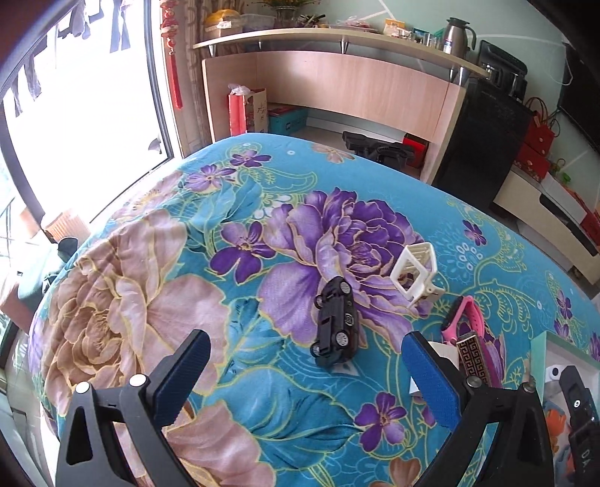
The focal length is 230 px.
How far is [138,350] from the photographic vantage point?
0.505ft

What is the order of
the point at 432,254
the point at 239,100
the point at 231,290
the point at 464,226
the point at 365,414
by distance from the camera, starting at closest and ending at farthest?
the point at 365,414, the point at 432,254, the point at 231,290, the point at 464,226, the point at 239,100

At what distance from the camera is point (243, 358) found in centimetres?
16.4

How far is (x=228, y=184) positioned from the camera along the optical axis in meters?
0.291

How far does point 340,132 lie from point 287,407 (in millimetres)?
1634

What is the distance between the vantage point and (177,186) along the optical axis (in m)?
0.280

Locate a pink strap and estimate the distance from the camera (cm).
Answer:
(463, 318), 19.4 cm

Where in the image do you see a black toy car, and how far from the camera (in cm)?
(336,322), 16.2 cm

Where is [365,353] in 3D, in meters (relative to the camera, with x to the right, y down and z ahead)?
(0.049, 0.072, 0.173)

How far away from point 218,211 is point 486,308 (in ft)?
1.097

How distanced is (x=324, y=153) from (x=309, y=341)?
0.310 meters

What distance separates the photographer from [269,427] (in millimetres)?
132

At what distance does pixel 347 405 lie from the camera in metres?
0.146

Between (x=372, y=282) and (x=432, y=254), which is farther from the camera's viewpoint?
(x=372, y=282)

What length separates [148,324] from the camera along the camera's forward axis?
6.63 inches

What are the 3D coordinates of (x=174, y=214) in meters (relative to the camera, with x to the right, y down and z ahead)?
(-0.157, -0.060, 0.242)

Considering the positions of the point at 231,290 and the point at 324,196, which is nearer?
the point at 231,290

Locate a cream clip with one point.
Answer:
[414, 272]

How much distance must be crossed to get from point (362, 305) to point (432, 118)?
4.130 feet

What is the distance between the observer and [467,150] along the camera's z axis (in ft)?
2.651

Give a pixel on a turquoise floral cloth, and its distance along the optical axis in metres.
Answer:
(263, 412), 0.139 metres
